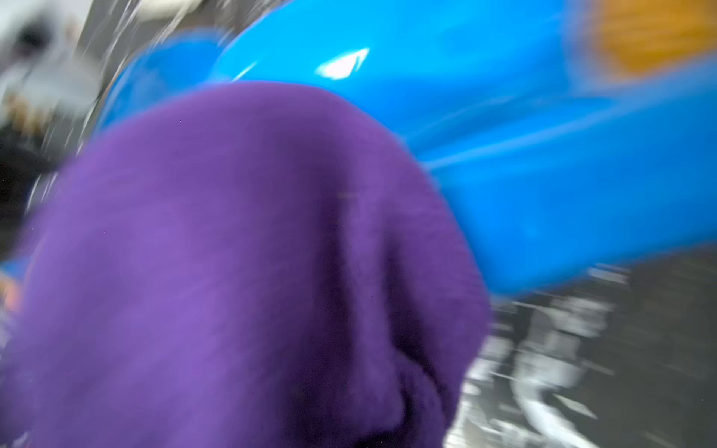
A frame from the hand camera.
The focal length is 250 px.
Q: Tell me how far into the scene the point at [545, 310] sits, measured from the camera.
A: ~6.2 inches
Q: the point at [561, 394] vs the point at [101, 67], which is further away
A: the point at [101, 67]
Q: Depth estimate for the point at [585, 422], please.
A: ~5.6 inches
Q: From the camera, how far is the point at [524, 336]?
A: ~6.2 inches
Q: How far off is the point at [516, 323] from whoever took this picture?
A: ~6.3 inches
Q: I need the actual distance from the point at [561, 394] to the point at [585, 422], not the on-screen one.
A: ~0.6 inches
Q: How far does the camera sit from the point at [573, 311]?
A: ~6.0 inches
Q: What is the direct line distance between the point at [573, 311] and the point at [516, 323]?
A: ~1.2 inches
